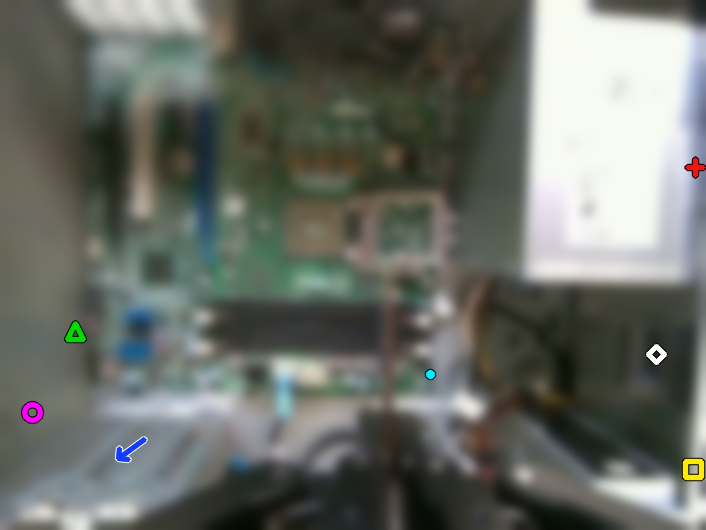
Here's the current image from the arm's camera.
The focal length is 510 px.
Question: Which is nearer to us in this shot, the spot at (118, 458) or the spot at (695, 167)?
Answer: The nearer one is the spot at (695, 167).

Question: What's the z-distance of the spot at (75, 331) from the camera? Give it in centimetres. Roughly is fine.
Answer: Roughly 34 cm.

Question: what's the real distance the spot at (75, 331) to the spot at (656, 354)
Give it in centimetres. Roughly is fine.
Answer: Approximately 35 cm.

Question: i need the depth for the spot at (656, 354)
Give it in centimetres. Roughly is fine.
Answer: I'd estimate 23 cm.

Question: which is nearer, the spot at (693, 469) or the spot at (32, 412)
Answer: It's the spot at (693, 469).

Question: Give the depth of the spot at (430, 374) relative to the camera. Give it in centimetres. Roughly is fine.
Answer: Estimated at 38 cm.

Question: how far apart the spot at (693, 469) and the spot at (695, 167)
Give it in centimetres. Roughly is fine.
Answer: approx 14 cm

